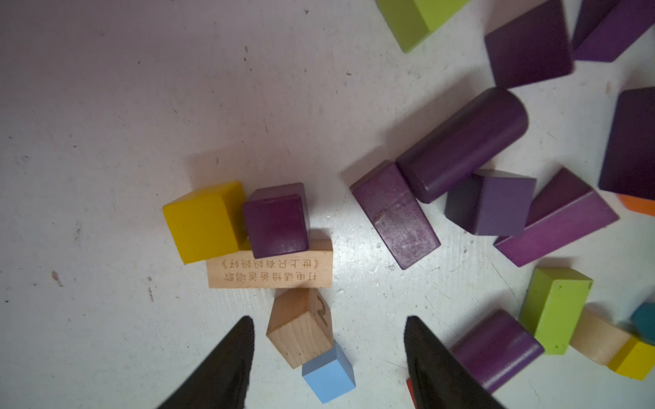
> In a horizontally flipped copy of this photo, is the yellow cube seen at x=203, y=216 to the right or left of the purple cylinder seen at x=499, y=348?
Right.
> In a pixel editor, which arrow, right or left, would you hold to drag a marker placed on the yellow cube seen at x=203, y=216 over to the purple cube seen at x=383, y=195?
Right.
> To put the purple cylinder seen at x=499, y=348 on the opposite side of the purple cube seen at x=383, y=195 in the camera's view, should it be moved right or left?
Left.
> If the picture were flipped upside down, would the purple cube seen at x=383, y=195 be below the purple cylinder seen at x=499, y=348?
Yes.
